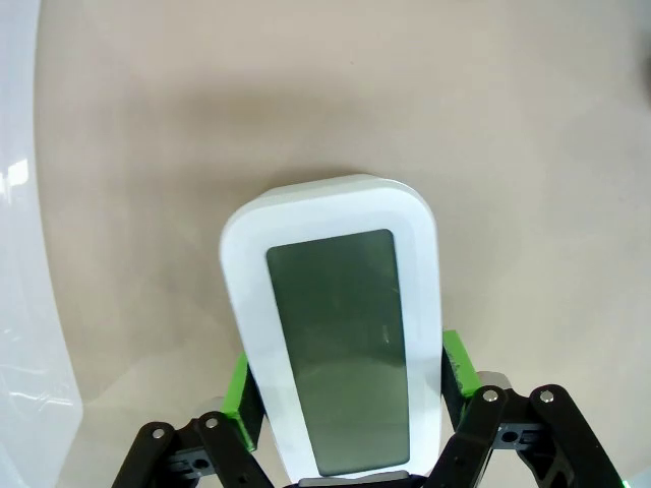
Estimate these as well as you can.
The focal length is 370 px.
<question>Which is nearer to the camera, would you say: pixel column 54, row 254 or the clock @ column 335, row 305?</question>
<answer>The clock @ column 335, row 305</answer>
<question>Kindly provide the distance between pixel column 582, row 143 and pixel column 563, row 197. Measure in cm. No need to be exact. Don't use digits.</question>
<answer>Three centimetres</answer>
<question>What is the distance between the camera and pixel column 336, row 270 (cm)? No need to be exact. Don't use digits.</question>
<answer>Eleven centimetres</answer>
